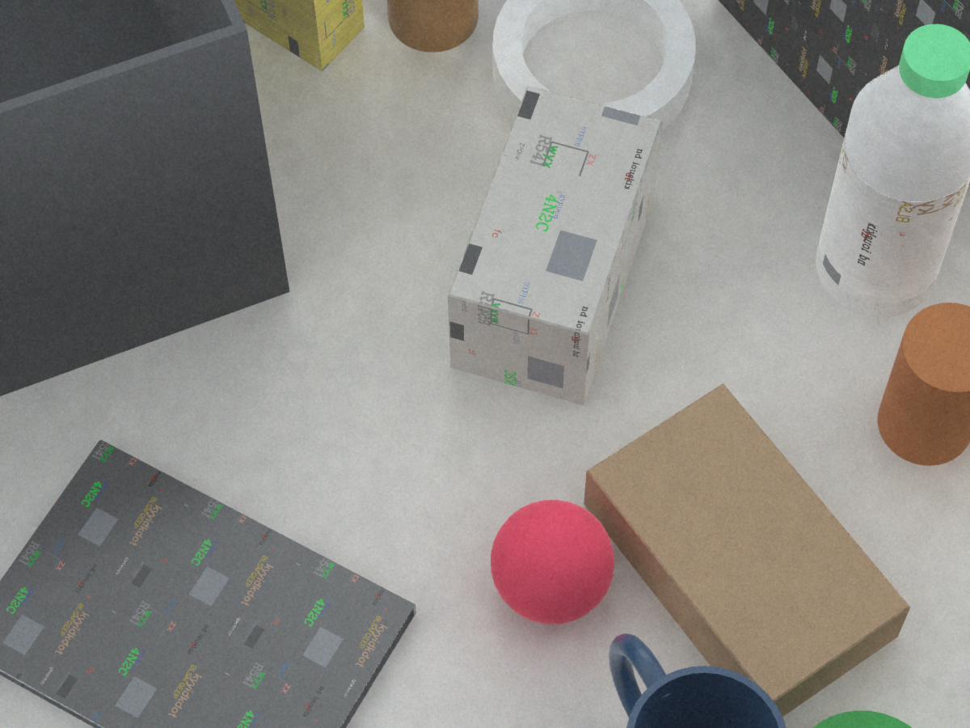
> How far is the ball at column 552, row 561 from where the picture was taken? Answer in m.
1.010
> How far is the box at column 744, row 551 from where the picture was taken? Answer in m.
1.029
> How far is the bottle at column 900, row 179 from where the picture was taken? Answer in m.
1.020
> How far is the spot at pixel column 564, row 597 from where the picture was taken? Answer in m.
1.014
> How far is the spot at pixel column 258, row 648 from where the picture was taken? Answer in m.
1.037
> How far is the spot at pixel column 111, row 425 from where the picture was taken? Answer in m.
1.104
